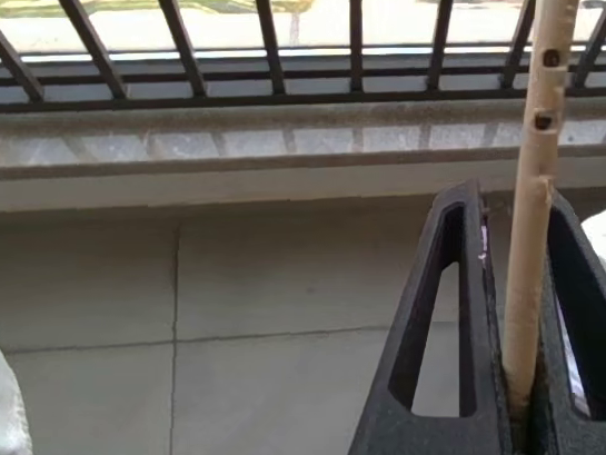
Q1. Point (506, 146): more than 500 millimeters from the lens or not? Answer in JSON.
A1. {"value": true}

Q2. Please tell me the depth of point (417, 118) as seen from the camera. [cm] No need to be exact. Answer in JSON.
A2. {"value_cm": 122}

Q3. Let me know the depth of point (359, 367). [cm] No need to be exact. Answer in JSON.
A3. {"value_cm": 135}

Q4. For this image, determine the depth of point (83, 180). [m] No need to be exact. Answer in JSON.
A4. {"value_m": 1.32}

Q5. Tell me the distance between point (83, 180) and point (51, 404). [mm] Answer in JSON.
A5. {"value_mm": 399}

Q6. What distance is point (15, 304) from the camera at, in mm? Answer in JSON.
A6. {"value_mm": 1430}

